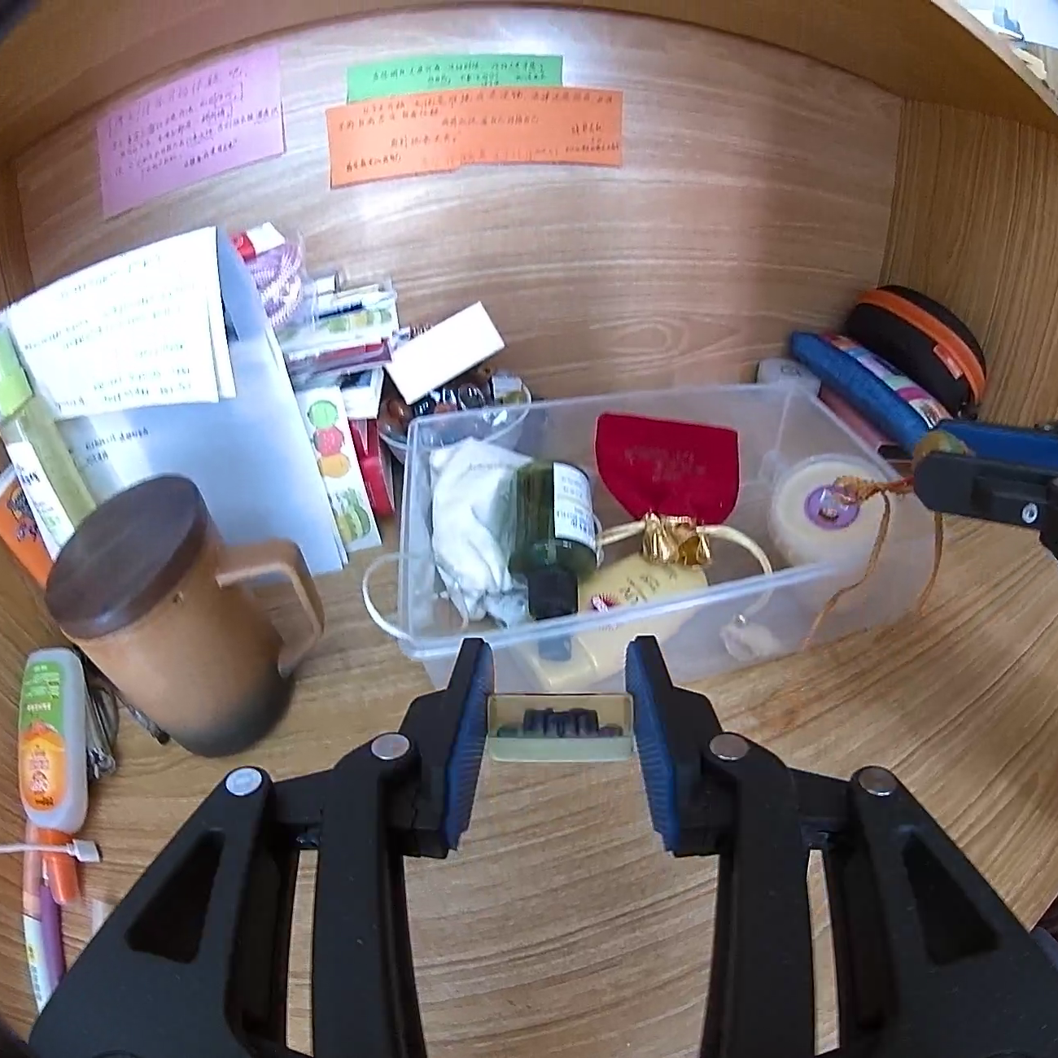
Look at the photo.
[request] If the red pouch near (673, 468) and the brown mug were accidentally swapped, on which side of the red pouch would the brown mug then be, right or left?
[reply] right
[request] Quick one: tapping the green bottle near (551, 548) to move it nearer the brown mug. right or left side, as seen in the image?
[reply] right
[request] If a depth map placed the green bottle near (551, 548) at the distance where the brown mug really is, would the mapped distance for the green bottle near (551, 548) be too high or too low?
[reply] too low
